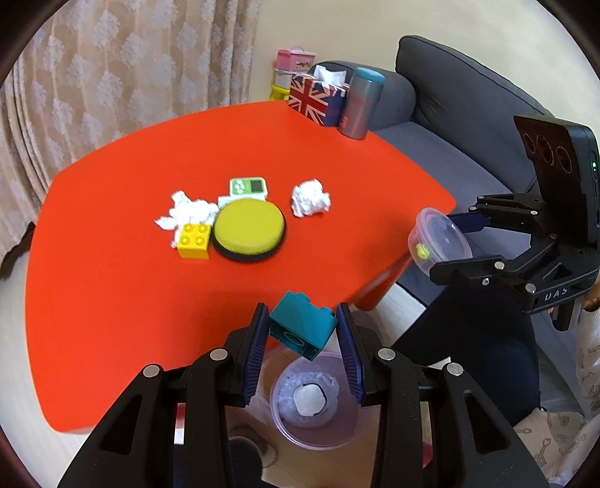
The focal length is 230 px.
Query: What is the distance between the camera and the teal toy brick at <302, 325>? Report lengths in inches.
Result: It's about 4.3 inches away.
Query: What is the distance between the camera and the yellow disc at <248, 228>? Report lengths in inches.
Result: It's about 8.6 inches away.
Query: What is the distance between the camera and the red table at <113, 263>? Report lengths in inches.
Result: It's about 7.6 inches away.
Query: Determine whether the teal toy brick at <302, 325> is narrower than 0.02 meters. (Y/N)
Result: N
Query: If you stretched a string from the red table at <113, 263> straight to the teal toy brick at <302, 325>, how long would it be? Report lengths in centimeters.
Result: It comes to 22.9 centimeters.
